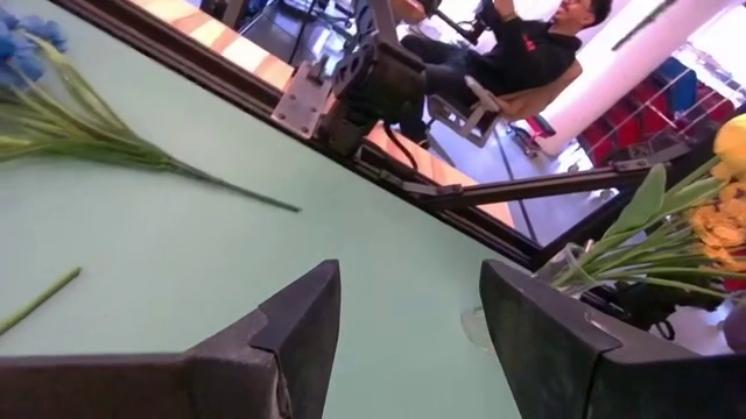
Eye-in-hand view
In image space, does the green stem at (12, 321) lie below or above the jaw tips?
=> below
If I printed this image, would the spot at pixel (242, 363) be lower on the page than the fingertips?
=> yes
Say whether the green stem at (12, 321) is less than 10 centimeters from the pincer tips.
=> no
